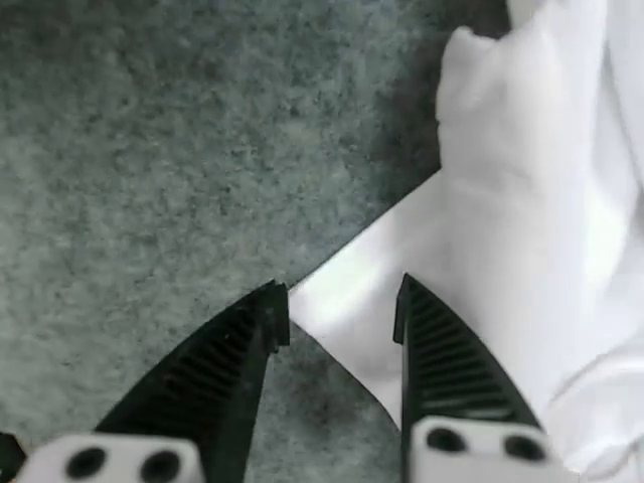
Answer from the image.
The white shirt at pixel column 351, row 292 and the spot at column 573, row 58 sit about 0.078m from each other.
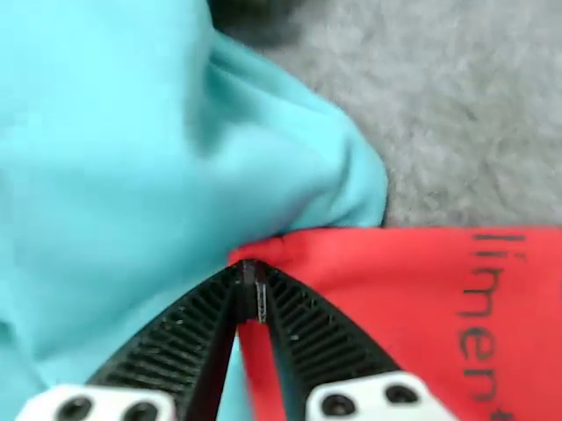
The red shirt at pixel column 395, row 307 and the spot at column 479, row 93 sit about 0.089m from each other.
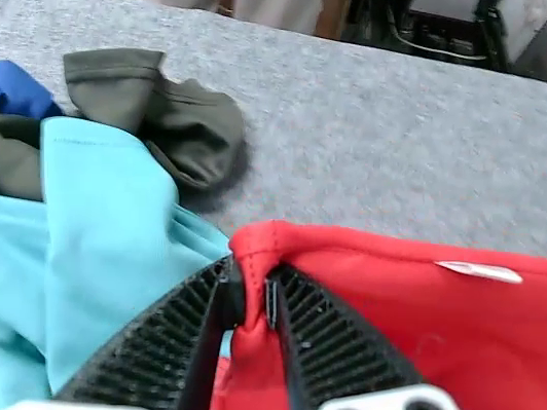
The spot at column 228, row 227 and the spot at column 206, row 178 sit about 0.038m from each other.
